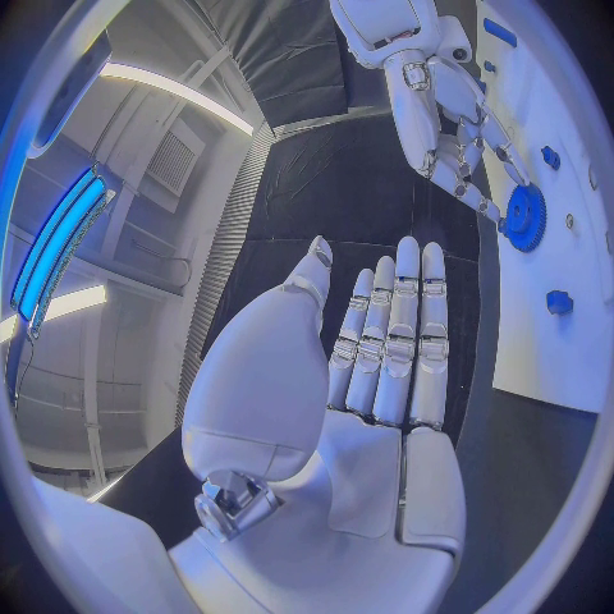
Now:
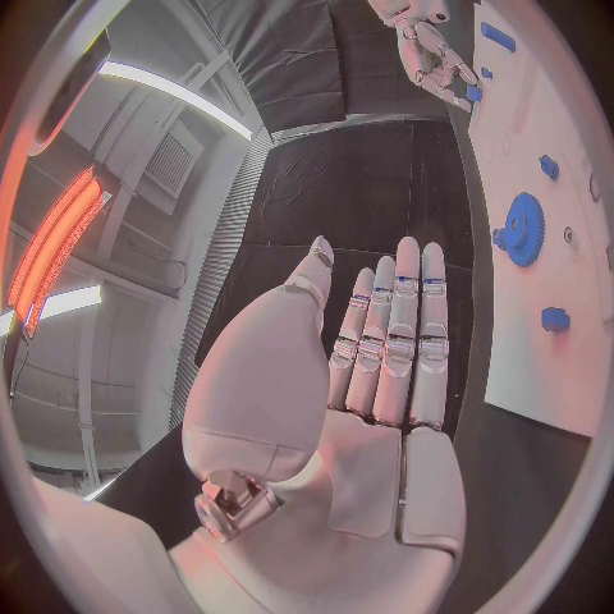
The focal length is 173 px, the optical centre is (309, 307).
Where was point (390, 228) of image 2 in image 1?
[394, 221]
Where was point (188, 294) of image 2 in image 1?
[193, 291]
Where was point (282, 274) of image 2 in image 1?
[285, 269]
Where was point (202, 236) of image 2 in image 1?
[206, 232]
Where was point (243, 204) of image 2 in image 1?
[246, 199]
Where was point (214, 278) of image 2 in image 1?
[218, 274]
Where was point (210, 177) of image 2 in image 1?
[212, 174]
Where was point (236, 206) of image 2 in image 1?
[238, 202]
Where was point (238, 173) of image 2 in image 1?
[240, 169]
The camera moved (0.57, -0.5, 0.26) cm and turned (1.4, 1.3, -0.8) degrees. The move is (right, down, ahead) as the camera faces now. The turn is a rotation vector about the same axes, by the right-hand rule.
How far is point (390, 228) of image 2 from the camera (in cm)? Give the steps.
In image 1: (394, 221)
Lens distortion: too large to triangulate
Estimated depth ≈ 68.4 cm
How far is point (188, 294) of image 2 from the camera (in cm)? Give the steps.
In image 1: (193, 291)
Lens distortion: too large to triangulate
Estimated depth ≈ 159.5 cm
